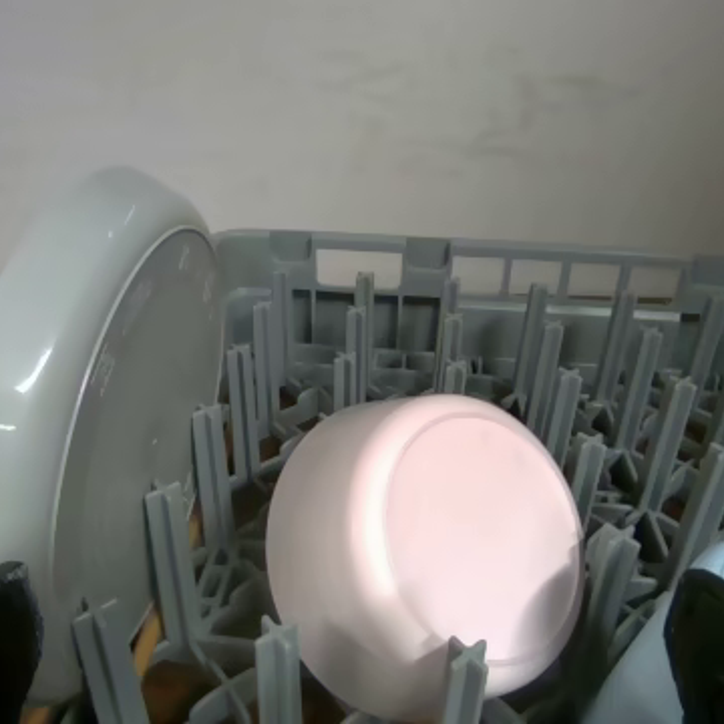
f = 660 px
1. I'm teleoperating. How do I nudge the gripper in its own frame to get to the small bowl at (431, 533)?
29 millimeters right; 75 millimeters down; 106 millimeters forward
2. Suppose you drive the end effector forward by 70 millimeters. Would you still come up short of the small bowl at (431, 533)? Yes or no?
Yes
